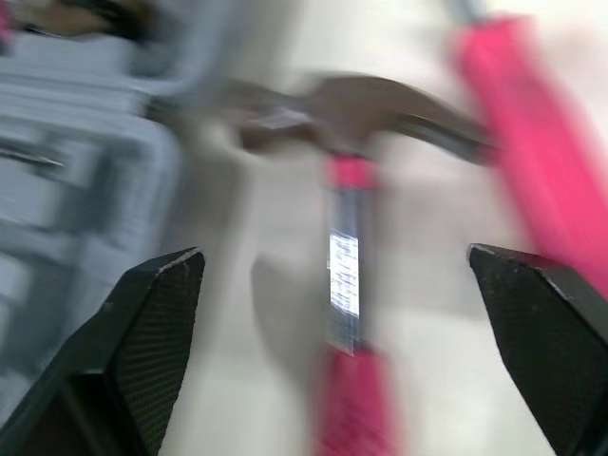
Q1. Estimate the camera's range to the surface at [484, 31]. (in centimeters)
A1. 9.5

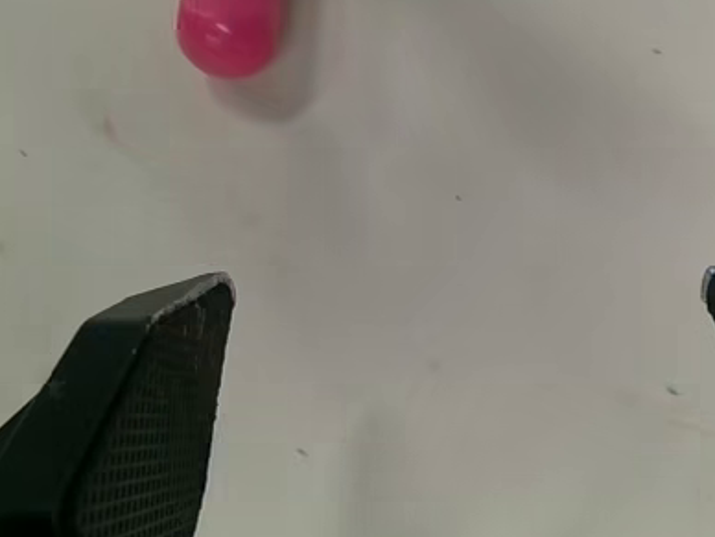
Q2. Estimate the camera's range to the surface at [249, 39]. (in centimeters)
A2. 14.5

